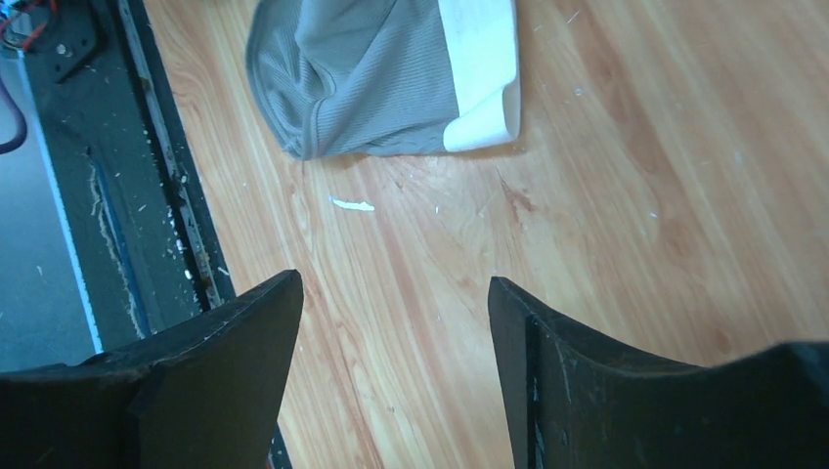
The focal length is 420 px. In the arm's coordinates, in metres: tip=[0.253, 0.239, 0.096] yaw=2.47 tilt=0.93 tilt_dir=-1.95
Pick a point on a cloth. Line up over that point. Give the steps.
Cloth: at (381, 80)
Spot straight below the gripper: (458, 264)
Error right in the picture ~ -0.038 m
Error up in the picture ~ 0.101 m
Picture right, in the arm's axes = (cos(yaw), sin(yaw)) = (cos(2.47), sin(2.47)) = (-0.783, 0.622)
Picture up, in the arm's axes = (-sin(yaw), cos(yaw)) = (-0.622, -0.783)
Move = error right * picture right + error up * picture up = -0.038 * (-0.783, 0.622) + 0.101 * (-0.622, -0.783) = (-0.033, -0.103) m
New position = tip + move = (0.253, 0.239) + (-0.033, -0.103) = (0.220, 0.136) m
Distance to move = sqrt((-0.033)**2 + (-0.103)**2) = 0.108 m
Lined up before the move (within 0.02 m)? 0.108 >= 0.02, so no
